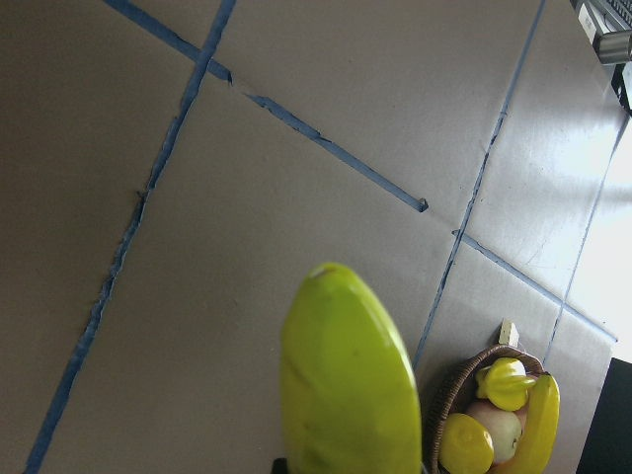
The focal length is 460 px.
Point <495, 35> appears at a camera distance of 574 mm.
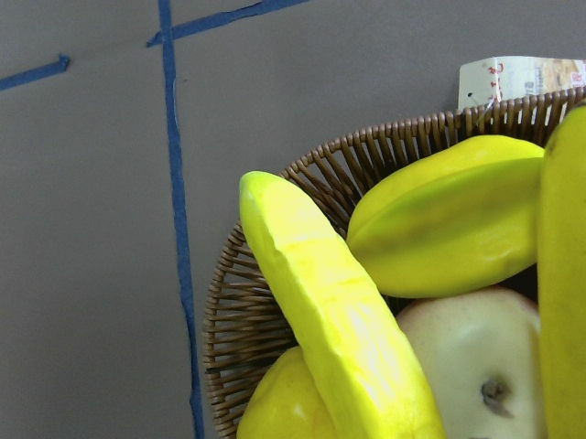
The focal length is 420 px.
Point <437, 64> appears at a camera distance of 255 mm.
